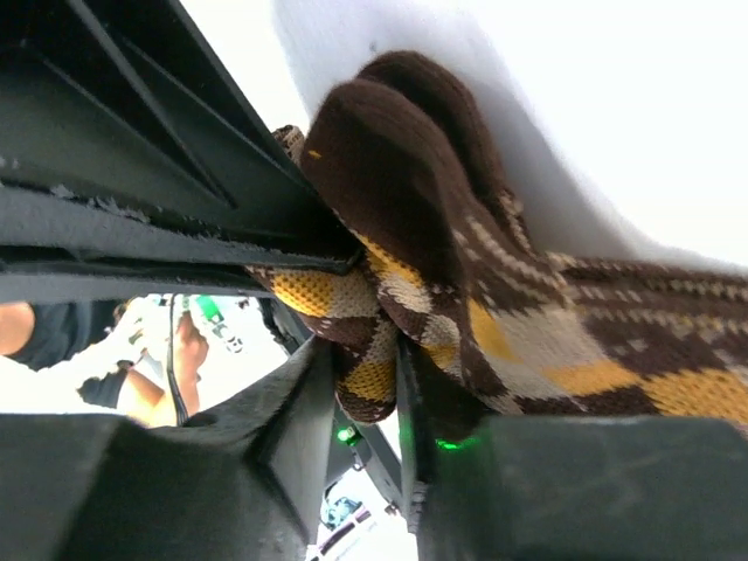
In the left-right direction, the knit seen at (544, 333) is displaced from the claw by 3 cm to the right.
